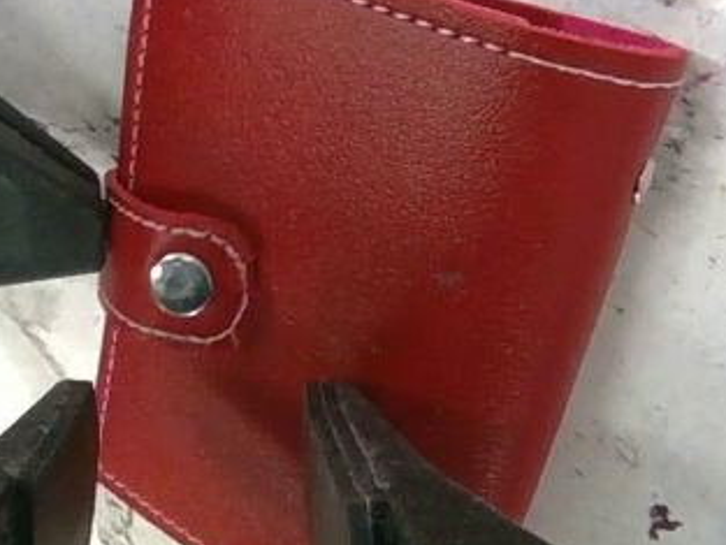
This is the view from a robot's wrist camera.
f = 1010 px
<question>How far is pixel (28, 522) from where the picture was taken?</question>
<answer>9.4 cm</answer>
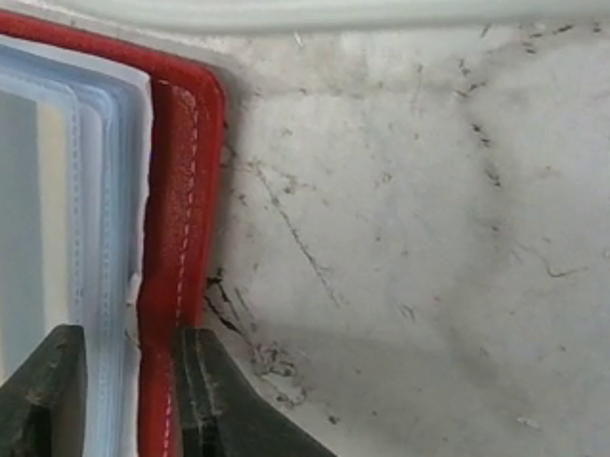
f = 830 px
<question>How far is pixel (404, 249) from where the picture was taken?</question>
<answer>13.3 cm</answer>
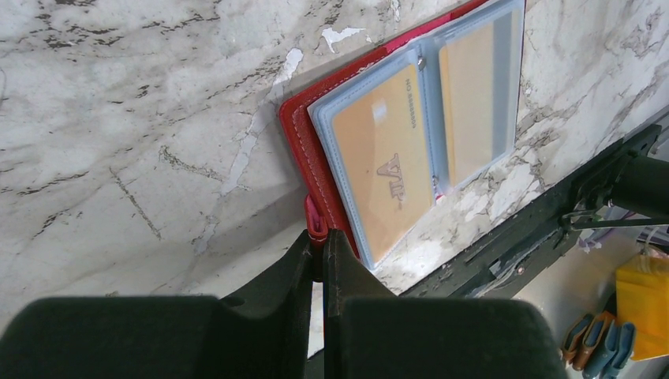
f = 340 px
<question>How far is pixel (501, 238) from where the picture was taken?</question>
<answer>30.3 cm</answer>
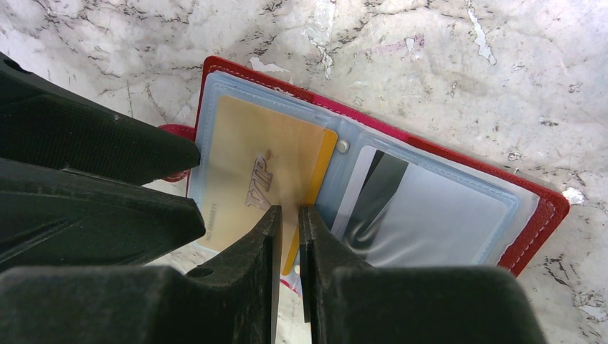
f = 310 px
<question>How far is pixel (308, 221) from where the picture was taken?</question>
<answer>12.0 cm</answer>
